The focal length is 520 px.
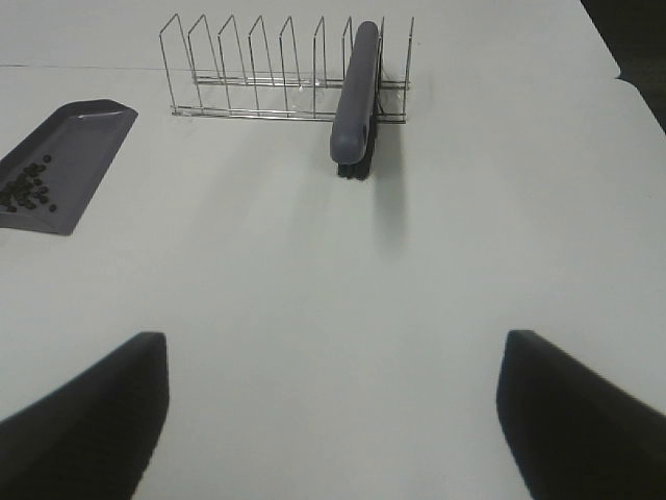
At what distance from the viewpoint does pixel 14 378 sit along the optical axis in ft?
1.309

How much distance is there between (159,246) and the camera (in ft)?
1.626

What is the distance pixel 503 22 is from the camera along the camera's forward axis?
2.724 feet

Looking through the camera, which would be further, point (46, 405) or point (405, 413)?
point (405, 413)

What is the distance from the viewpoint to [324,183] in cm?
56.1

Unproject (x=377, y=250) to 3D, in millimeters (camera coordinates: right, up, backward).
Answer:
(41, -17, -489)

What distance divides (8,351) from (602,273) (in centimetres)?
49.9

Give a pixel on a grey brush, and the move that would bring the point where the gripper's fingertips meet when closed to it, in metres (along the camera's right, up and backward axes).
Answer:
[356, 89], offset (0.021, 0.160, -0.348)

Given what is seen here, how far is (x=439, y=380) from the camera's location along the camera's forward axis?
0.393 m

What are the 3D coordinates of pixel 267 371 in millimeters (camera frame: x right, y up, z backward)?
(-50, -107, -400)

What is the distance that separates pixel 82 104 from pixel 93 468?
670mm

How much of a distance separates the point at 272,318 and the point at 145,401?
333 mm

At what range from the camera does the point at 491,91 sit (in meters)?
0.689

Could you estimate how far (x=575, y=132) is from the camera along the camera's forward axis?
61.6 cm

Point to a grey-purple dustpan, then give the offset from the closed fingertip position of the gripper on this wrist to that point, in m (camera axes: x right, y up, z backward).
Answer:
(78,145), offset (-0.297, 0.132, -0.493)

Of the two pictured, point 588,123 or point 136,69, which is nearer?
point 588,123

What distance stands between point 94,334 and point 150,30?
582 millimetres

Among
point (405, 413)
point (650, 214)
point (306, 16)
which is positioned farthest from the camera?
point (306, 16)

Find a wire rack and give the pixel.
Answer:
(281, 68)

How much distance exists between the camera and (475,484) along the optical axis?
1.119 feet
